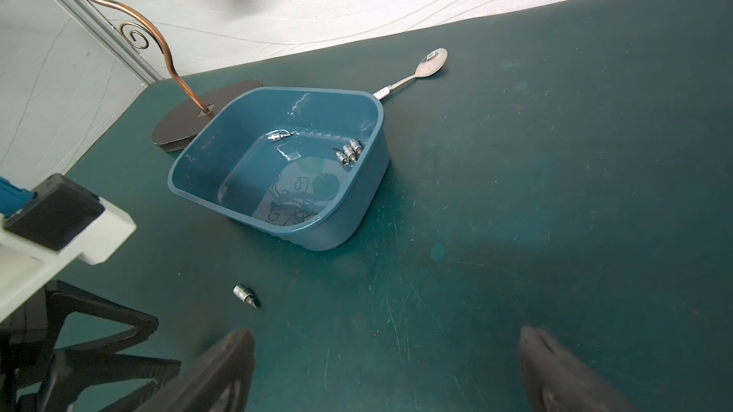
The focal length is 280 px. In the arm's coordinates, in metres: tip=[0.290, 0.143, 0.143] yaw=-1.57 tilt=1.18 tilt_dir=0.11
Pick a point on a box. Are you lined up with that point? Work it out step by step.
Box: at (353, 208)
Where the gripper would land if lowered vertically: (429, 395)
Offset right in the image ≈ -0.051 m
Offset up in the image ≈ 0.136 m
Image right, in the arm's axes = (cos(yaw), sin(yaw)) = (cos(-1.57), sin(-1.57)) = (0.001, -1.000)
Image up, in the arm's axes = (-sin(yaw), cos(yaw)) = (1.000, 0.001)
Move = offset right * image right + offset up * image up = -0.051 * (0.001, -1.000) + 0.136 * (1.000, 0.001) = (0.136, 0.051) m
Goal = tip + move = (0.290, 0.143) + (0.136, 0.051) = (0.426, 0.194) m
Distance to move = sqrt(0.136^2 + 0.051^2) = 0.145 m
Lined up (within 0.02 m)? 0.145 >= 0.02, so no
